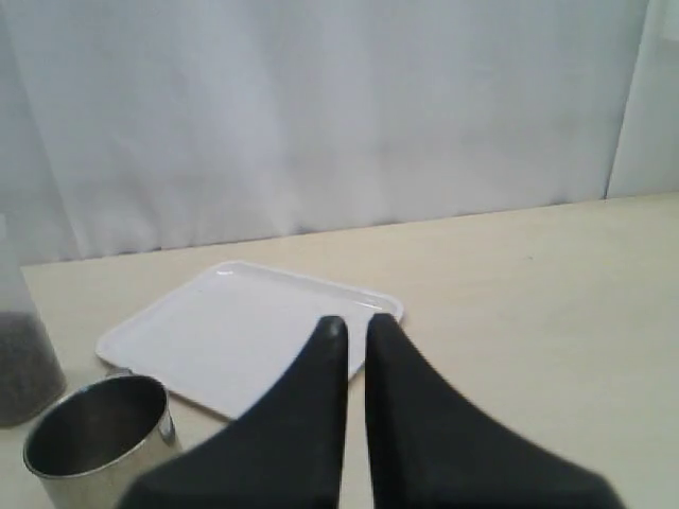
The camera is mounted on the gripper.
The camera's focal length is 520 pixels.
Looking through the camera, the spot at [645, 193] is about 694 mm away.
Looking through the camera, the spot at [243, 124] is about 657 mm away.
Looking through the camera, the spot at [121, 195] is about 705 mm away.
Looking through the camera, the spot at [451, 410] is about 76 mm away.
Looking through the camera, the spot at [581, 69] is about 621 mm away.
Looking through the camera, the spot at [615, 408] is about 379 mm away.
